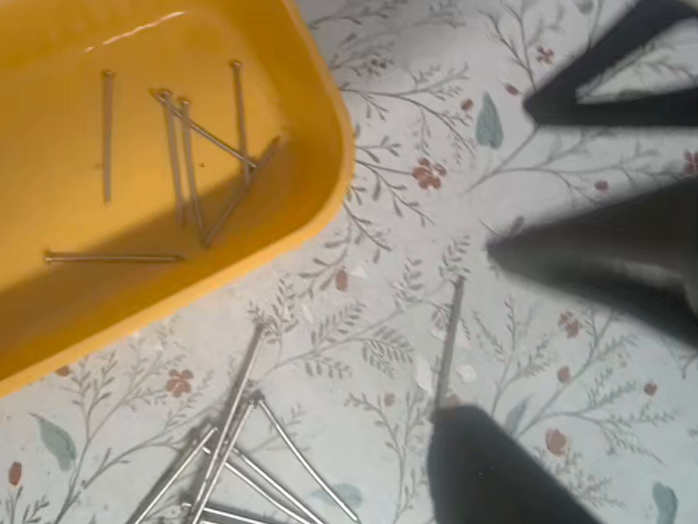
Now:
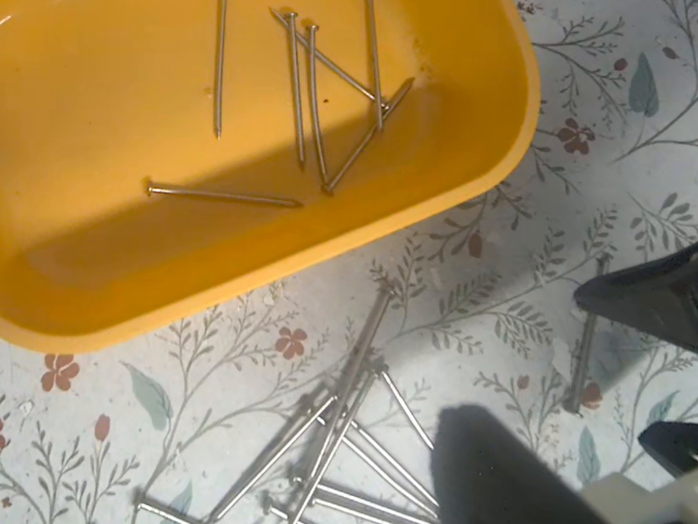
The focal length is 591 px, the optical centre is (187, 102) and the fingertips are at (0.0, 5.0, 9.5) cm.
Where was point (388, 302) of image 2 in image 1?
[263, 338]
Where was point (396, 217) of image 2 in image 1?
[252, 258]
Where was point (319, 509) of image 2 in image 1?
out of view
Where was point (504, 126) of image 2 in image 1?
[332, 173]
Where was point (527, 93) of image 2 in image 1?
[342, 143]
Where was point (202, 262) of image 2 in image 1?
[93, 316]
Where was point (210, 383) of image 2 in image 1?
[108, 425]
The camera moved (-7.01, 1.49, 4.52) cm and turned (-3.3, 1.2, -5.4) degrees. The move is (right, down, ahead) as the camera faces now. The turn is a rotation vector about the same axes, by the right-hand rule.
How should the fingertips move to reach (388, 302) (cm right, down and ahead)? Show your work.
In image 1: (263, 338)
Lens distortion: small
Without the rotation = (263, 338) rotated by (3.3, -1.2, 5.4) degrees = (229, 304)
Parallax in x = 229 - 388 = -159 px
Pixels from centre = 229 - 187 = 42 px
Depth = (focal length · move right - pixels from centre · move ahead) / parallax = (591 · (-7.01) - 42 · 4.52) / (-159) = (-4142.91 - 189.84) / (-159) = -4332.75 / (-159) = 27.2 cm
Right of the camera ≈ 9.2 cm
Down from the camera ≈ 8.6 cm
From the fingertips = (right, down, depth) - fingertips = (9.2, 8.6, 27.2) - (0.0, 5.0, 9.5) = (9.2, 3.6, 17.7) cm
If I closed now, would that point be between the fingertips? no
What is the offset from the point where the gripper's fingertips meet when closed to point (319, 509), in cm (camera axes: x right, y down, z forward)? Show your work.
In image 1: out of view, so can't triangulate
Depth ≈ 25.3 cm
Right of the camera ≈ 5.6 cm
Down from the camera ≈ 16.3 cm
From the fingertips = (right, down, depth) - fingertips = (5.6, 16.3, 25.3) - (0.0, 5.0, 9.5) = (5.6, 11.3, 15.8) cm
If I closed now, would that point be between the fingertips? no
